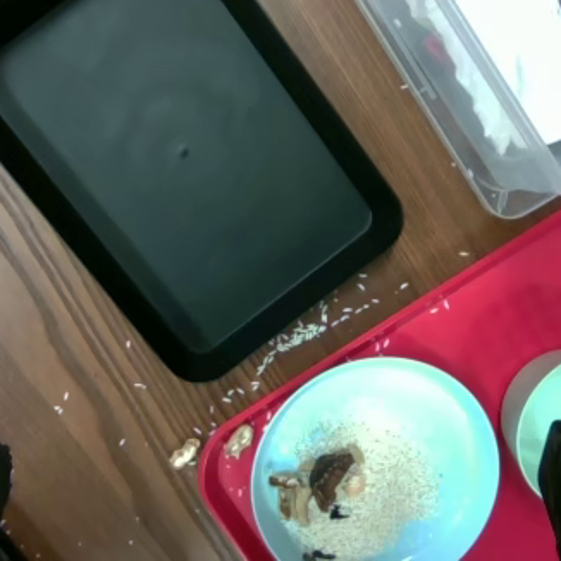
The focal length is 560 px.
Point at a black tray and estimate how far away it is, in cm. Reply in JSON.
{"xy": [126, 81], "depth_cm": 38.8}
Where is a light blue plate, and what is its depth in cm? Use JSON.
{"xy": [417, 391], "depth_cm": 42.1}
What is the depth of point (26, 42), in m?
0.381
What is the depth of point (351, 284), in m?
0.416
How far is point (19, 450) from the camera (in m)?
0.406
